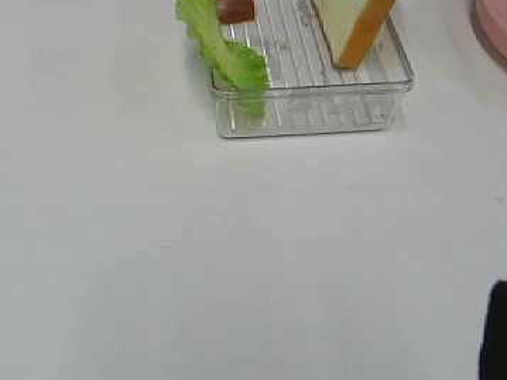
<question>left or right of the gripper, the lettuce at (240, 68)?</question>
<answer>right</answer>
<question>If we only count the gripper's forward direction, how far is the lettuce at (240, 68) from the fingertips (inches)? No need to be exact. Just the number.</question>
<answer>14</answer>
